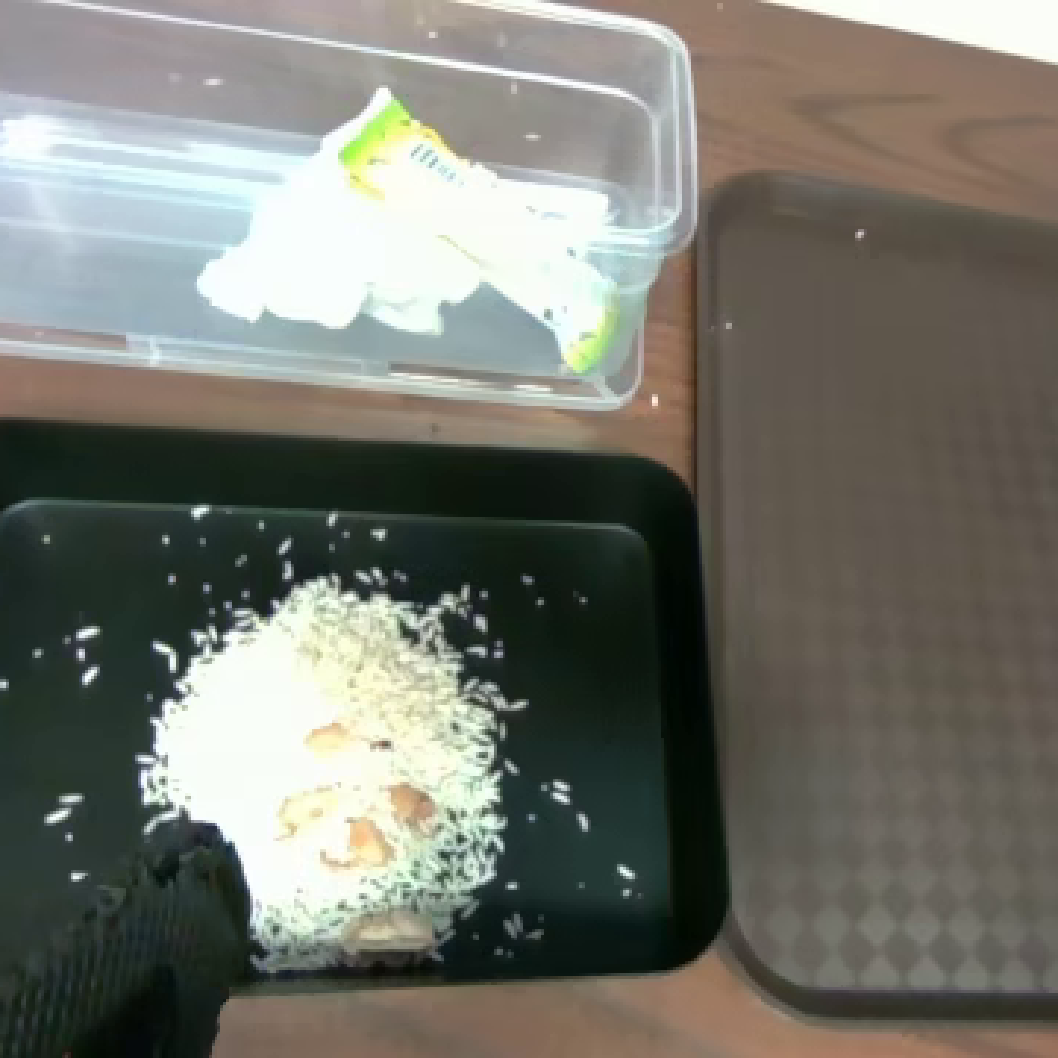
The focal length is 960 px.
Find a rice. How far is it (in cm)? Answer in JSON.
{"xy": [351, 662], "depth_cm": 34.6}
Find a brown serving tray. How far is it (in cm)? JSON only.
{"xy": [1024, 662], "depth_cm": 41.2}
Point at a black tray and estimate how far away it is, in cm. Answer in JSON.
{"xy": [36, 512], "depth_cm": 35.4}
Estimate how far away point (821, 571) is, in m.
0.412
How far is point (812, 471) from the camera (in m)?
0.437
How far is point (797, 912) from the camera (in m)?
0.343
